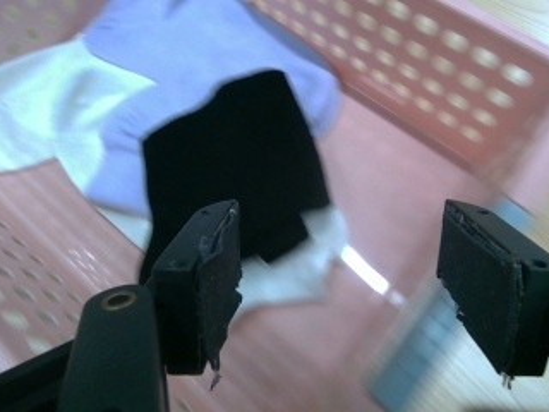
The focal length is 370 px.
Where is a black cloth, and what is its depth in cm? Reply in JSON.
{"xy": [230, 163], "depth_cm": 18.7}
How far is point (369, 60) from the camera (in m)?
0.208
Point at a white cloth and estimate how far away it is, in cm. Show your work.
Position in the image: (21, 112)
Opposite edges: (5, 170), (80, 41)
Apparent size = √((80 − 5)² + (170 − 41)²) = 149 px
Actual size ≈ 9.8 cm
Distance = focal length × actual size / apparent size = 370 × 9.8 / 149 = 24.3 cm
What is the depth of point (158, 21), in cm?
24.6
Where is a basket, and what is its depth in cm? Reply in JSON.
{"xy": [462, 78], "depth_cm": 17.6}
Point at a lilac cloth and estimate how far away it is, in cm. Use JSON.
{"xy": [194, 52], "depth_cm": 23.8}
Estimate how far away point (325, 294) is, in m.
0.194
